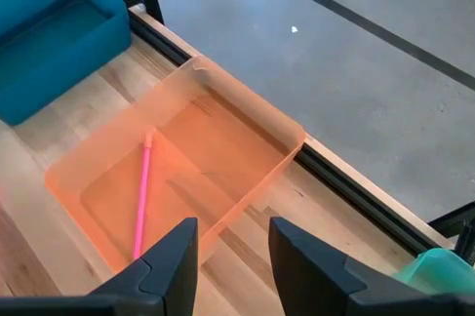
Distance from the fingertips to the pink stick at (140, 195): 0.31 m.
